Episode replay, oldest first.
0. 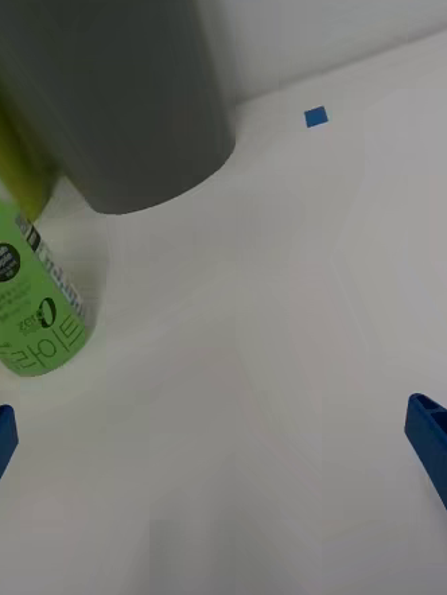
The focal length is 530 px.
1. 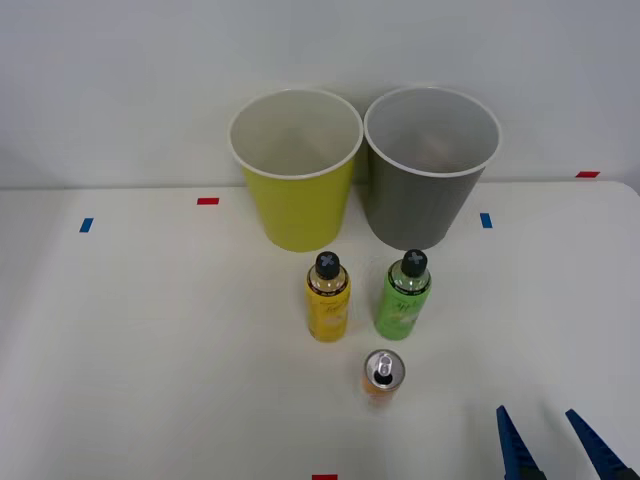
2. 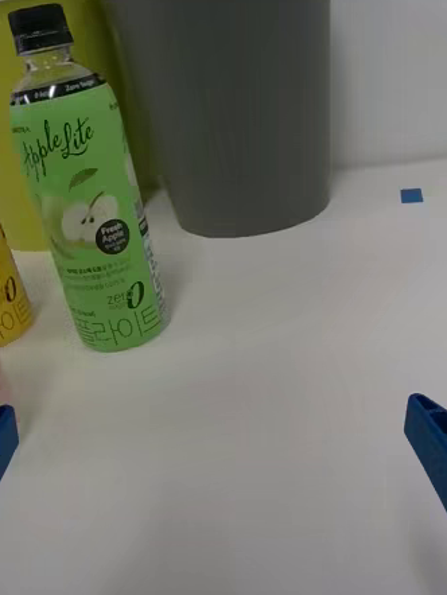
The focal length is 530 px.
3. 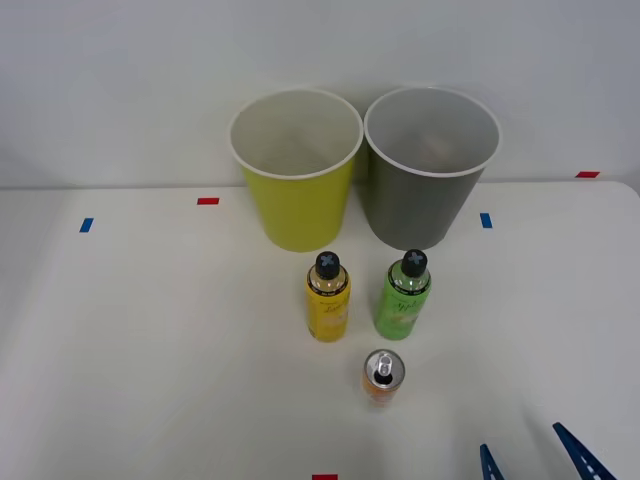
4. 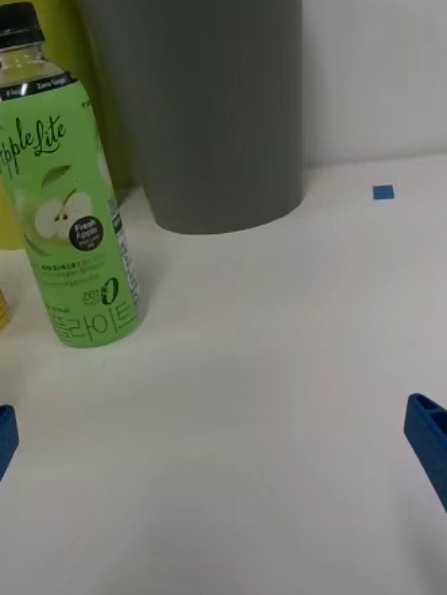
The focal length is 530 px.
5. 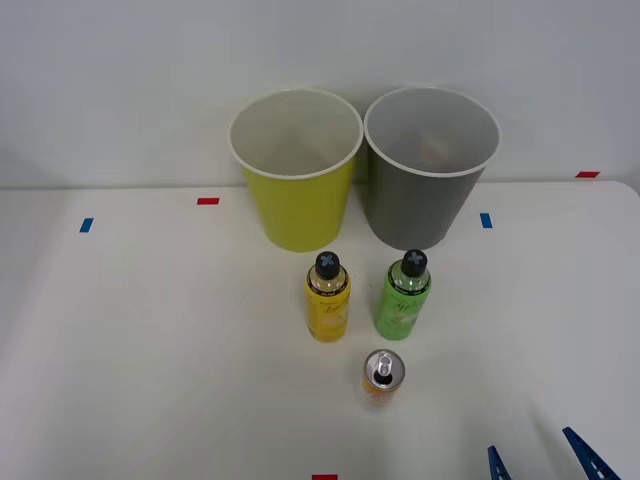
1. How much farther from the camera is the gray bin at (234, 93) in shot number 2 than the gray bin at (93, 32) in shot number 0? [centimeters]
5.6 centimetres
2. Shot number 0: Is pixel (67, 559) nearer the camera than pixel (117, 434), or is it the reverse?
Pixel (67, 559)
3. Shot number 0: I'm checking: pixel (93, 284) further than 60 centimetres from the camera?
No
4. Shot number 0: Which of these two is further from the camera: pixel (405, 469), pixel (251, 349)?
Pixel (251, 349)
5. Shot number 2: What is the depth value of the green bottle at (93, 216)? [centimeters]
29.9 centimetres
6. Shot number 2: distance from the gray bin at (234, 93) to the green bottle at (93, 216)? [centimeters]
17.9 centimetres
